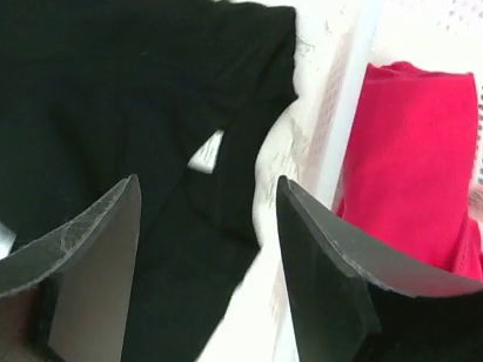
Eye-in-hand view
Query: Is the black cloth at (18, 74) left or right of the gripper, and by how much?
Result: Left by 13.2cm.
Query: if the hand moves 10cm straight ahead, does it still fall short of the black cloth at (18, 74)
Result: Yes.
